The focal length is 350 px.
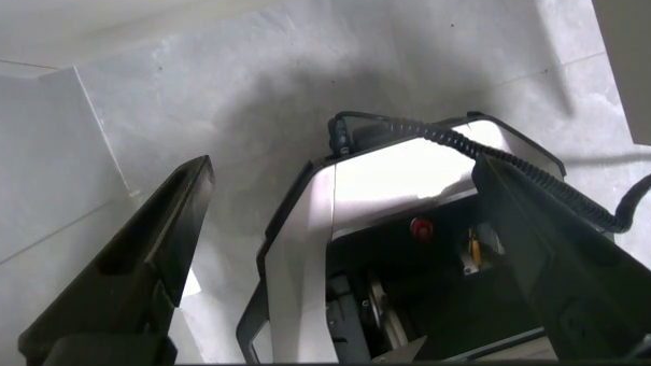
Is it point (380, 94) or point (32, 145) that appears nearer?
point (32, 145)

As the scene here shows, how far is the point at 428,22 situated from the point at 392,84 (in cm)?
12.1

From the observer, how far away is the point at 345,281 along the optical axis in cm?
49.0

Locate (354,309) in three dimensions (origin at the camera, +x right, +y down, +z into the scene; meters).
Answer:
(0.040, 0.176, 0.488)

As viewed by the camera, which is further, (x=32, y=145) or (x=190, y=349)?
(x=190, y=349)

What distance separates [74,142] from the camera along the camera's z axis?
527 mm

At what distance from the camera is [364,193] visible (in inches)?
17.19

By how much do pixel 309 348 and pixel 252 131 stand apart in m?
0.37

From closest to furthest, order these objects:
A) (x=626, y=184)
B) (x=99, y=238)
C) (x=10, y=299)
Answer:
1. (x=10, y=299)
2. (x=99, y=238)
3. (x=626, y=184)

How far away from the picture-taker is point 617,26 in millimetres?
545

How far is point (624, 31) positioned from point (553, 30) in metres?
0.12

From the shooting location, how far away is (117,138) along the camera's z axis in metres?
0.61

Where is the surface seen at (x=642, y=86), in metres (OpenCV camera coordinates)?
(0.499, -0.152, 0.555)

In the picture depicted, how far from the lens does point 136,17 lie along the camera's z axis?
41.5 centimetres

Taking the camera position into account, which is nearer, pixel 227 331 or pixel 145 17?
pixel 145 17

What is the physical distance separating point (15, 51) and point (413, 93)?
576 millimetres

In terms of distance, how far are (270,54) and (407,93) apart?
0.25 metres

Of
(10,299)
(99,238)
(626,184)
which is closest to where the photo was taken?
(10,299)

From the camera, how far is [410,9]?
600 millimetres

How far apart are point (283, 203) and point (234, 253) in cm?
30.9

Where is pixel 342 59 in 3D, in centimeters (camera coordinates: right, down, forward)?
(2.9, -21.5, 61.3)

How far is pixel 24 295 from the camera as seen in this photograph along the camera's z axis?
0.38 m

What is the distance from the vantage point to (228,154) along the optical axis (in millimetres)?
642
